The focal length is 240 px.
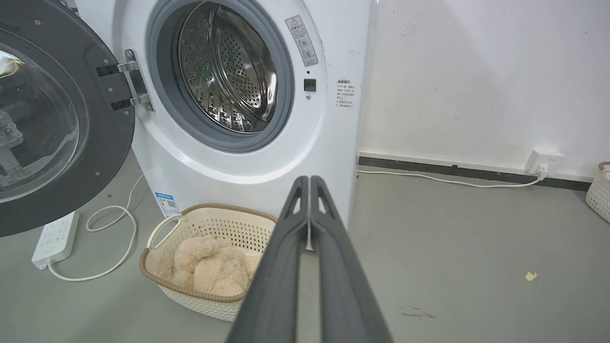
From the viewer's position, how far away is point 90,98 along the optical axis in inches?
18.19

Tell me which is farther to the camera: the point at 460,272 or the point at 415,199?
the point at 415,199

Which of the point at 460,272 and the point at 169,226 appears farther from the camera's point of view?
the point at 169,226

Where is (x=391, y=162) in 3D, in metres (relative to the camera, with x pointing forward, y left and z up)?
(1.036, -0.388, 0.029)

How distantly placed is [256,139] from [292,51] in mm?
205

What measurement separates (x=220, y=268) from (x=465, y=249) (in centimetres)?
69.0

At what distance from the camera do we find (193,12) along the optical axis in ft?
1.595

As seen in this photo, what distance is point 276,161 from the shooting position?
1.786 ft

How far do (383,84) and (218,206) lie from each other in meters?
0.722

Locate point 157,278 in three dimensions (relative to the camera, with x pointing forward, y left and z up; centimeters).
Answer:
(46.2, 29.6, -22.1)

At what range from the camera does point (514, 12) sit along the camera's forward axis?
2.181ft

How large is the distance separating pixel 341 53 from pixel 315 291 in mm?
531

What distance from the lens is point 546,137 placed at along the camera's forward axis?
2.690ft

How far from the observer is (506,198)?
860 millimetres

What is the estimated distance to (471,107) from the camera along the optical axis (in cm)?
83.9

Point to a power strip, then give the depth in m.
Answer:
[55,238], 0.723 m

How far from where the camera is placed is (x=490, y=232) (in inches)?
28.91
